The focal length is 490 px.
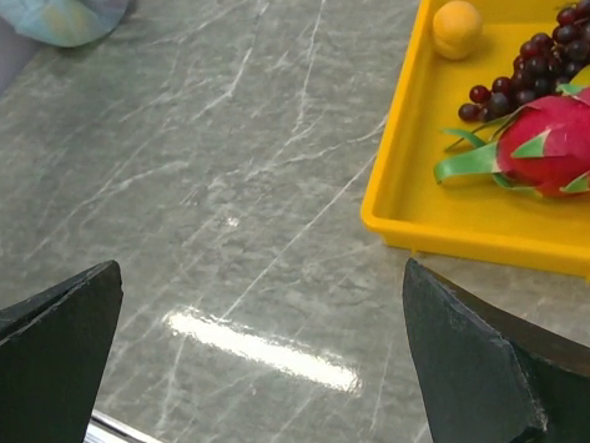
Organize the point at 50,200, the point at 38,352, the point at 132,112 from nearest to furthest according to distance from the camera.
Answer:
the point at 38,352
the point at 50,200
the point at 132,112

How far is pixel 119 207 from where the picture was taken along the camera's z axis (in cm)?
63.5

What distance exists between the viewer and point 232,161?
62.6cm

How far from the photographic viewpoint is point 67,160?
0.713 meters

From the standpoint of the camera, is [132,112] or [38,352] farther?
[132,112]

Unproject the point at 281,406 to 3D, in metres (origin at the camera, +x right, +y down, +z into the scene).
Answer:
(-0.013, 0.169, 0.450)

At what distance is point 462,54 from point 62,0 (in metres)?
0.639

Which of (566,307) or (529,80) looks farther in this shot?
(529,80)

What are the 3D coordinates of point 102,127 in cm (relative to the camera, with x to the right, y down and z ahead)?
(-29.3, -14.3, 73.3)

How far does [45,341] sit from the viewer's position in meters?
0.100

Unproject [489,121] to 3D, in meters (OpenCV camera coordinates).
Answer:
(0.213, -0.109, 0.541)

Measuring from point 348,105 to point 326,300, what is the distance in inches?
10.44

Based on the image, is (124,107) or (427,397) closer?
(427,397)

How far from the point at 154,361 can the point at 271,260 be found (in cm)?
16.1

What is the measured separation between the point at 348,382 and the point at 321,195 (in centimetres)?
21.1

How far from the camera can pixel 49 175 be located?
2.320 ft

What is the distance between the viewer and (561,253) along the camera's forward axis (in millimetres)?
398

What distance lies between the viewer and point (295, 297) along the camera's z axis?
50.4 cm

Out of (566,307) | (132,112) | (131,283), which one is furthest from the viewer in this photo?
(132,112)

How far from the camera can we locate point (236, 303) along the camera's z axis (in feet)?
1.697

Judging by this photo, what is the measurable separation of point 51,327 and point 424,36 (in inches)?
22.67

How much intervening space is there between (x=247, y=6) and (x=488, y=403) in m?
0.820

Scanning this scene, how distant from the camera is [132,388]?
0.495m
